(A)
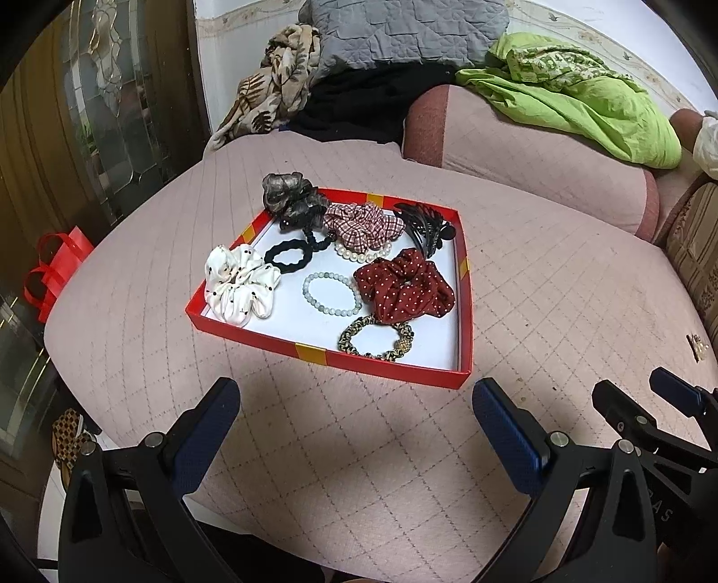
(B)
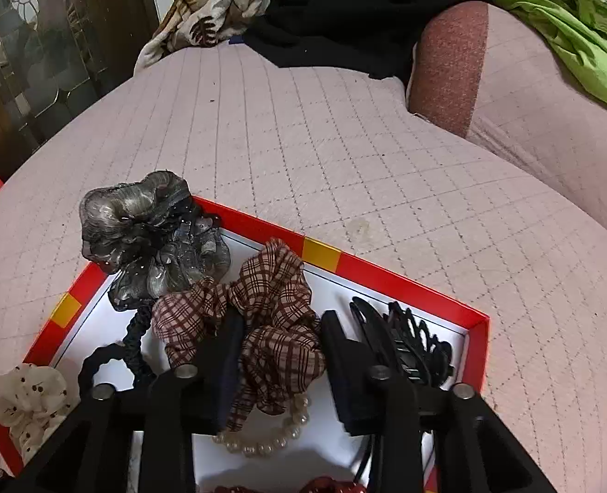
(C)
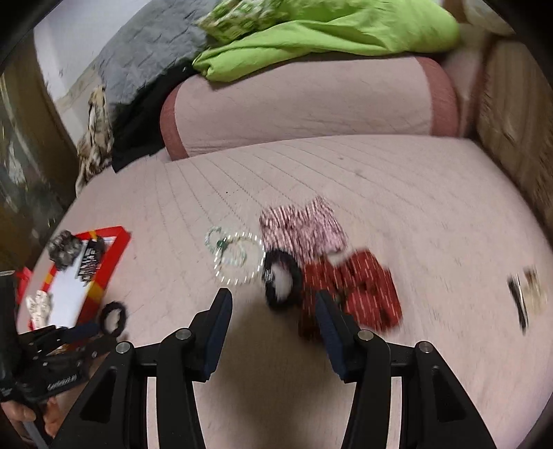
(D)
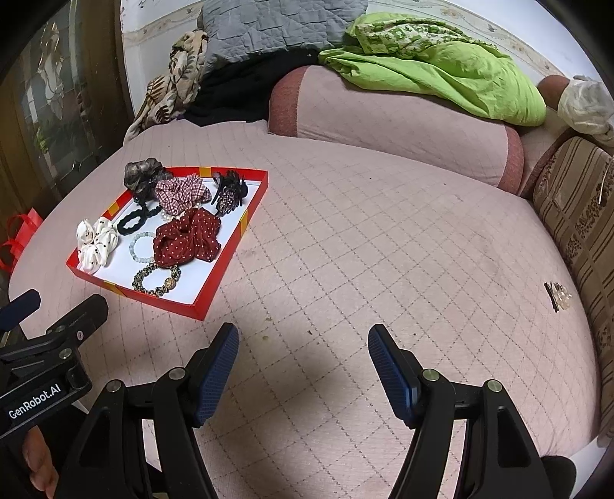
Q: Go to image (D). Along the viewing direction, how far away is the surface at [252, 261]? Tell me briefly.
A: Looks like 11.1 inches.
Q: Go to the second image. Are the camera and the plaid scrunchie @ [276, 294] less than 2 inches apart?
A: no
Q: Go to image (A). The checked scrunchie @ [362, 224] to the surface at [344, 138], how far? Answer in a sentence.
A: That's roughly 17.7 inches.
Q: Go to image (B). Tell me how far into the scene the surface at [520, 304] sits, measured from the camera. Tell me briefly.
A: About 7.4 inches.
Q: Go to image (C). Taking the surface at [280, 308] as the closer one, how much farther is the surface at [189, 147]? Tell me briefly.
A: Just about 12.3 inches.
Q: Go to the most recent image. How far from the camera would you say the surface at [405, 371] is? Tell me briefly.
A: Roughly 2.9 inches.
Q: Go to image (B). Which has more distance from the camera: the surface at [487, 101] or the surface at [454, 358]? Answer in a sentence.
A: The surface at [487, 101] is the more distant one.
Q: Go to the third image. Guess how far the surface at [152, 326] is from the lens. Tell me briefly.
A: 8.0 inches from the camera.
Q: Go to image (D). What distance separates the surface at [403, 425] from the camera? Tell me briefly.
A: About 6.4 inches from the camera.
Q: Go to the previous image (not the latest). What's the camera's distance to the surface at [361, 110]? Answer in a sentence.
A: The camera is 14.4 inches from the surface at [361, 110].
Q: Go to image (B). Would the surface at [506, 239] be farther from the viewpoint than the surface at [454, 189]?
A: no
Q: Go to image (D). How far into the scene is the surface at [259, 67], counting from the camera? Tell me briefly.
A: Approximately 20.5 inches.
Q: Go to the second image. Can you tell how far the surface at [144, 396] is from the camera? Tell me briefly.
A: Somewhere near 2.6 inches.
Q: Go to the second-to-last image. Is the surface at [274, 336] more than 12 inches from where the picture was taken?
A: no
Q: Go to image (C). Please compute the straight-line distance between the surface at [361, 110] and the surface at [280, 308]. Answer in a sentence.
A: My estimate is 16.6 inches.
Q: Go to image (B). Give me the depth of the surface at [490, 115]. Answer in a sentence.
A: Its depth is about 12.0 inches.
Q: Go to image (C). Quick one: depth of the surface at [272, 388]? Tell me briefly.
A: Roughly 5.6 inches.
